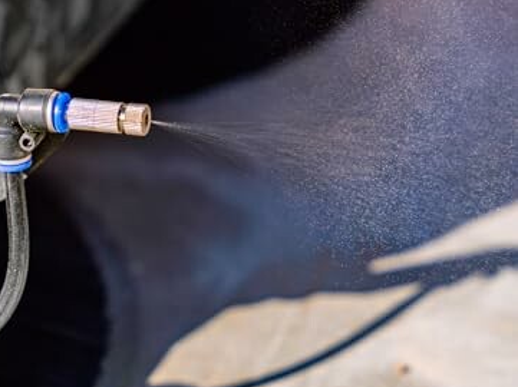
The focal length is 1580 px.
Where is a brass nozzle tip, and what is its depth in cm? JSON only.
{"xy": [109, 116], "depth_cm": 50.3}
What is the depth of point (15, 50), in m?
0.669
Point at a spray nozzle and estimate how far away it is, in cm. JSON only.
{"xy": [55, 119], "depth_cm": 50.4}
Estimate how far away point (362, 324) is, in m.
0.671
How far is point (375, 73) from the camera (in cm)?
54.2
